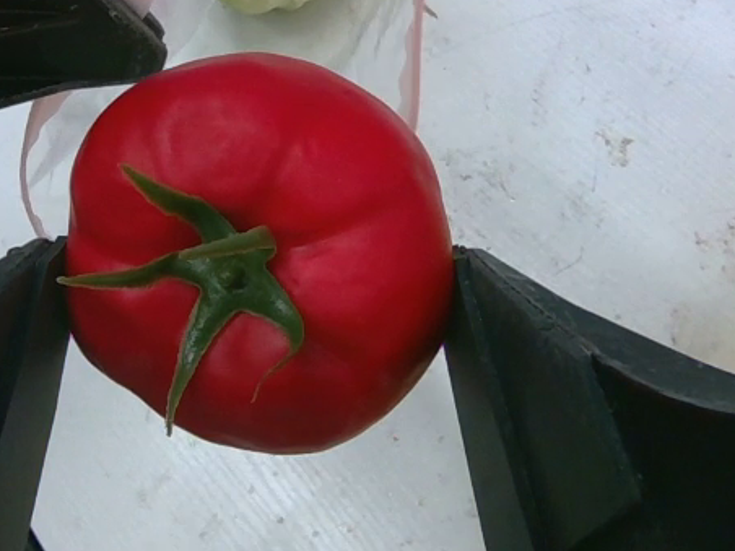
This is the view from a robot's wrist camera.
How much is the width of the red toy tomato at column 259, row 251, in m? Close to 0.070 m.
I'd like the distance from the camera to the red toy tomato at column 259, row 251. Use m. Close to 0.119 m.
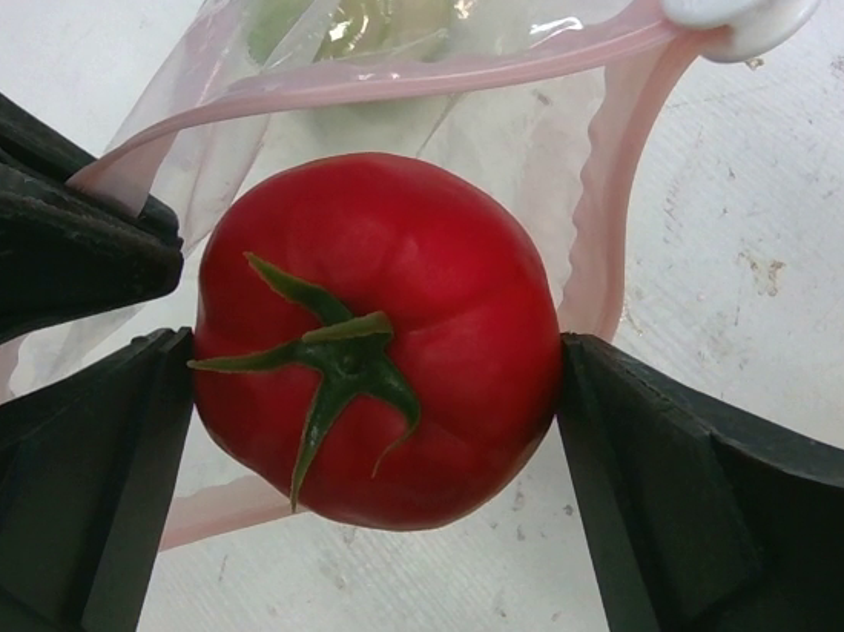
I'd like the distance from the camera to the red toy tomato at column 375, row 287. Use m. Close to 0.112 m.
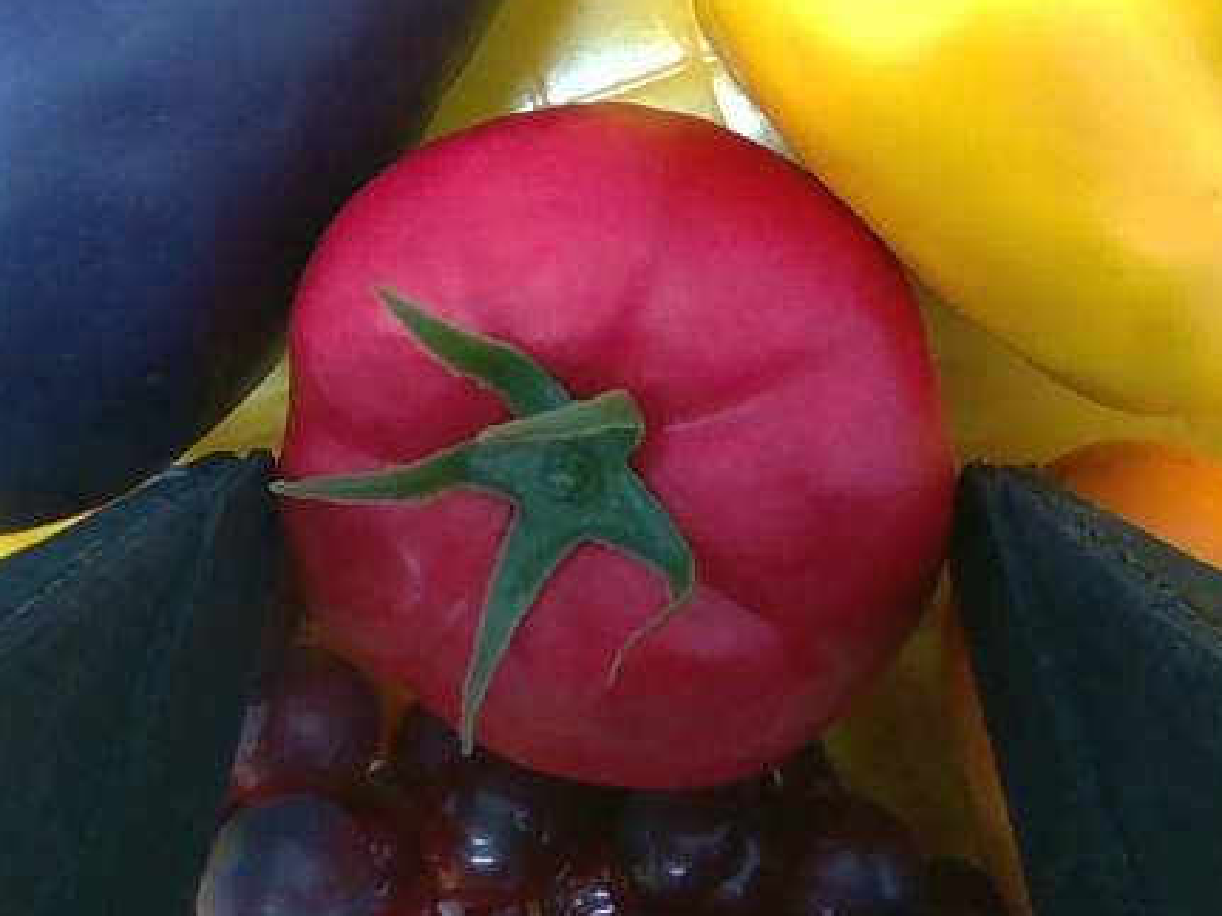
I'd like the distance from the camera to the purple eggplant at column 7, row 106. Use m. Close to 0.122 m.
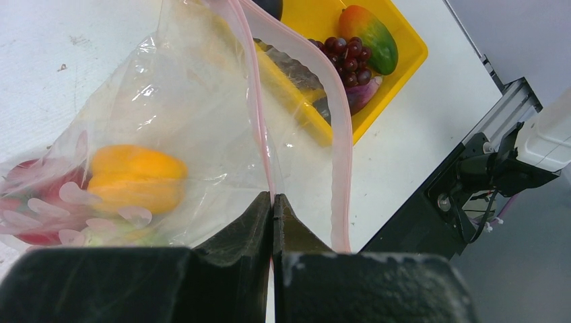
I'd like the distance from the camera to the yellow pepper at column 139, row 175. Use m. Close to 0.296 m.
